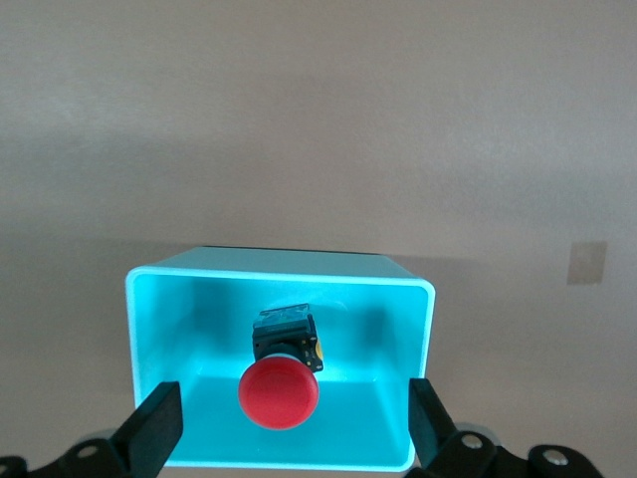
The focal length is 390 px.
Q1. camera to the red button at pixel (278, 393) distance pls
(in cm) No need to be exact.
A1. About 18 cm.

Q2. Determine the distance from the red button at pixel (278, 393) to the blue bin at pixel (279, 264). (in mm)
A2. It's about 63 mm.

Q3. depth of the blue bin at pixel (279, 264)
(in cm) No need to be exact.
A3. Approximately 20 cm.

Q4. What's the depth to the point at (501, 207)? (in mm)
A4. Depth: 244 mm.

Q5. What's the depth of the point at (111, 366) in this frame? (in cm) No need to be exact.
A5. Roughly 26 cm from the viewpoint.

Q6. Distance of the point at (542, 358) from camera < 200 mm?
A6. no

